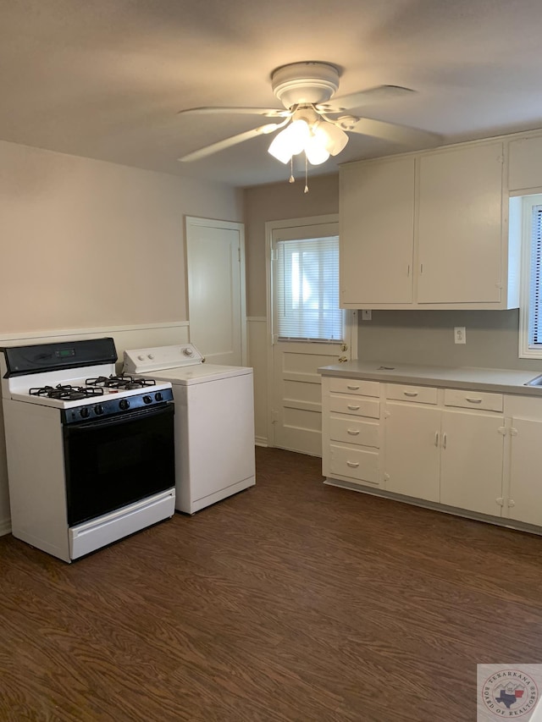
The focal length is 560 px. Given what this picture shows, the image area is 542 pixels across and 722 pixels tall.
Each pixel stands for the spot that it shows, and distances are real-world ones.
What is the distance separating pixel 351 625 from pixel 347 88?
2.47m

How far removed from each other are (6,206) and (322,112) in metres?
2.04

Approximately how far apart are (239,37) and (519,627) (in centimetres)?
267

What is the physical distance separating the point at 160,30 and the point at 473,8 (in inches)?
42.4

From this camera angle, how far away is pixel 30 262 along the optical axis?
139 inches

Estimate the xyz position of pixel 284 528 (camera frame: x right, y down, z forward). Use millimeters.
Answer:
(82, 1050, 3477)

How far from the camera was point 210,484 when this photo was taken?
12.5 ft

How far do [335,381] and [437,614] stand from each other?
1.84m

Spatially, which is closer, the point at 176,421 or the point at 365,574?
the point at 365,574

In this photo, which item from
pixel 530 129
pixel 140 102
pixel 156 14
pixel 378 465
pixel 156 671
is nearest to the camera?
pixel 156 14

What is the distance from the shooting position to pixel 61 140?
3373 millimetres

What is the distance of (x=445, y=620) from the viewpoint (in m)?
2.49

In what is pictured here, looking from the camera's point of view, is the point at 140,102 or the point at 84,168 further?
the point at 84,168

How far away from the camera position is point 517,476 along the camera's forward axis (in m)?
3.29

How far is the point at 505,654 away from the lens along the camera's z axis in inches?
88.5

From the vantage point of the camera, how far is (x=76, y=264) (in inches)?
150

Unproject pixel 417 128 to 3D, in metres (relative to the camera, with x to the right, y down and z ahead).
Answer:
(0.86, -1.36, 3.25)

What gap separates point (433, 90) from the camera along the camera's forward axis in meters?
2.62

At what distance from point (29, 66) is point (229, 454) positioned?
2609 mm

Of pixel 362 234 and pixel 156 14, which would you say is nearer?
pixel 156 14

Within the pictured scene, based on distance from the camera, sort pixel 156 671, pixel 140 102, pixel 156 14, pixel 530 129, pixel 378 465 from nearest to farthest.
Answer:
pixel 156 14 < pixel 156 671 < pixel 140 102 < pixel 530 129 < pixel 378 465

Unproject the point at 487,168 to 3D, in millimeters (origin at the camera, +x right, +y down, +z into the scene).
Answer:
(1352, -1201, 3469)

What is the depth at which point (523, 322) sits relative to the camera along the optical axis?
368 centimetres
